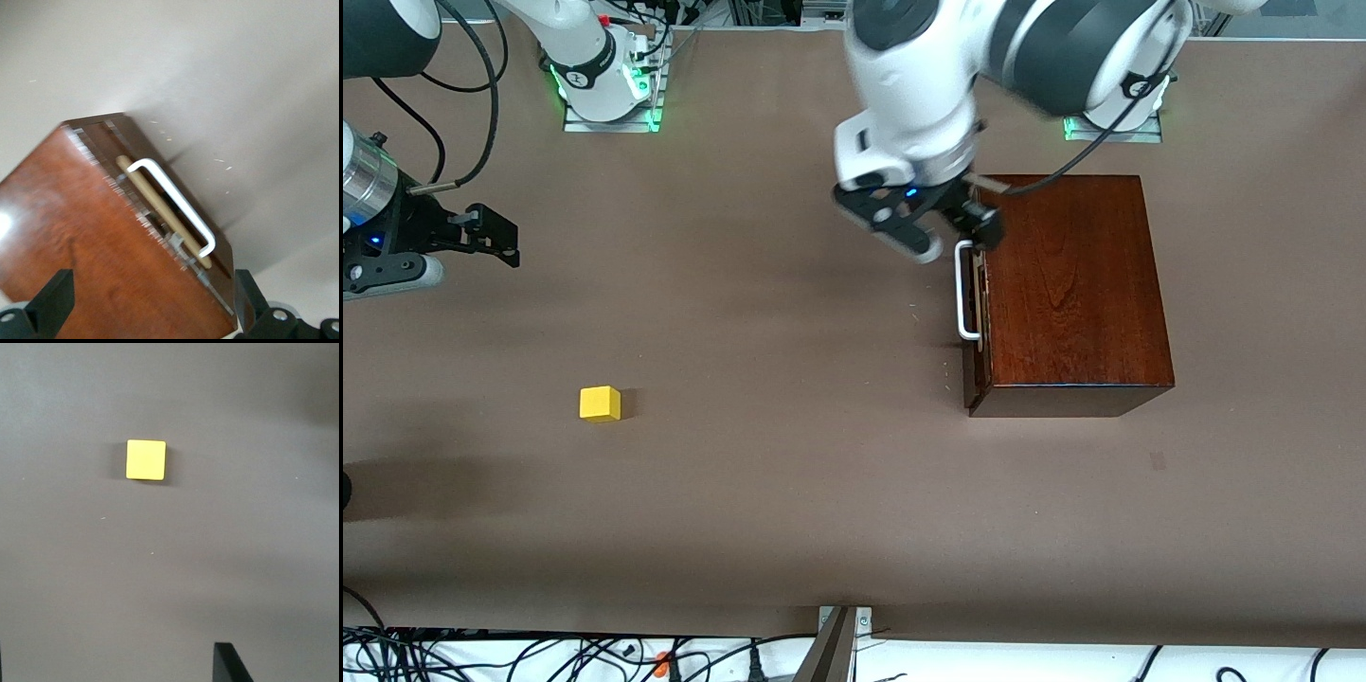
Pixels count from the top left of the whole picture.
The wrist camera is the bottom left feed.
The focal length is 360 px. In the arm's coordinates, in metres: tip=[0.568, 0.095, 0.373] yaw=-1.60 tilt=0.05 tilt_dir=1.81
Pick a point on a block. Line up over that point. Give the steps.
Block: at (145, 460)
Spot straight below the gripper: (137, 527)
Error right in the image ≈ 0.012 m
Error up in the image ≈ 0.094 m
Image right, in the arm's axes = (cos(yaw), sin(yaw)) = (cos(-1.60), sin(-1.60)) = (-0.029, -1.000)
Image up, in the arm's axes = (-sin(yaw), cos(yaw)) = (1.000, -0.029)
Move = error right × image right + error up × image up = 0.012 × (-0.029, -1.000) + 0.094 × (1.000, -0.029) = (0.094, -0.015) m
Goal = tip + move = (0.568, 0.095) + (0.094, -0.015) = (0.662, 0.080) m
Distance to move = √(0.094² + (-0.015)²) = 0.095 m
Lined up before the move (within 0.02 m)? 0.095 ≥ 0.02, so no
